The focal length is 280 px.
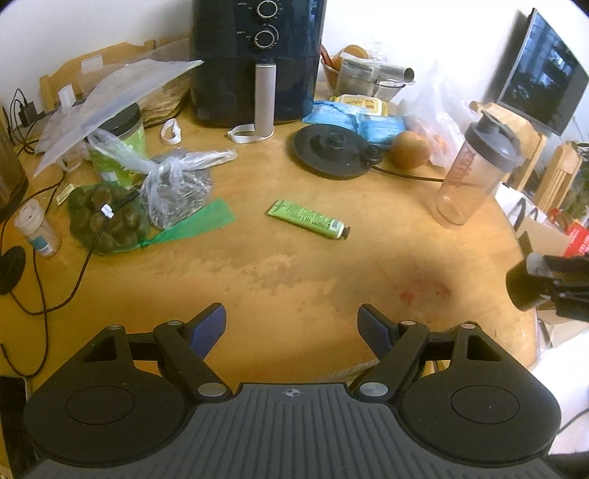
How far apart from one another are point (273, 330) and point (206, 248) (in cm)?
13.5

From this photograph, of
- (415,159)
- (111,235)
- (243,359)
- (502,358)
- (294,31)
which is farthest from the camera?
(415,159)

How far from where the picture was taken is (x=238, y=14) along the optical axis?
1.003 ft

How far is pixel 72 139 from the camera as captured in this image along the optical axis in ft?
0.83

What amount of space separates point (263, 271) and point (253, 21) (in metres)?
0.38

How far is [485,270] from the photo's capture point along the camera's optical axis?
374mm

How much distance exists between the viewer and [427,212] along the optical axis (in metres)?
0.43

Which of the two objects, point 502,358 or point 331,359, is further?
point 331,359

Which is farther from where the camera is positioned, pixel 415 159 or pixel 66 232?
pixel 415 159

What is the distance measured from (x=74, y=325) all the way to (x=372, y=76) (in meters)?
0.68

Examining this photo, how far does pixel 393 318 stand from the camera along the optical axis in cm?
31.1

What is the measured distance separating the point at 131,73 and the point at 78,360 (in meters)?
0.57

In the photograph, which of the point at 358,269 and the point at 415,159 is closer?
the point at 358,269

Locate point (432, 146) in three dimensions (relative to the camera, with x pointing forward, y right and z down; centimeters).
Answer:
(48.3, 28.7, -20.5)

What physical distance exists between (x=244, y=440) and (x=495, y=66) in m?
1.44

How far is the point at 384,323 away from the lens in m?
0.11

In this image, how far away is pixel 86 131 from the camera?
0.26 m

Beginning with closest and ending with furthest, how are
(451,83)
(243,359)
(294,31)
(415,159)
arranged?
(243,359) → (294,31) → (415,159) → (451,83)

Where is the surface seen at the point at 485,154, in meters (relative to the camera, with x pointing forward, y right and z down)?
(0.286, 0.259, -0.122)

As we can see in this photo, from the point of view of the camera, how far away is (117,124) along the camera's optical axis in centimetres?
29.0

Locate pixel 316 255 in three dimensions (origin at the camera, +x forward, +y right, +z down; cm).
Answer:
(35.0, 3.0, 1.2)

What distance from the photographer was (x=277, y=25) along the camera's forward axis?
13.14 inches

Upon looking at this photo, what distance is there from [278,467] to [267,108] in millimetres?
455
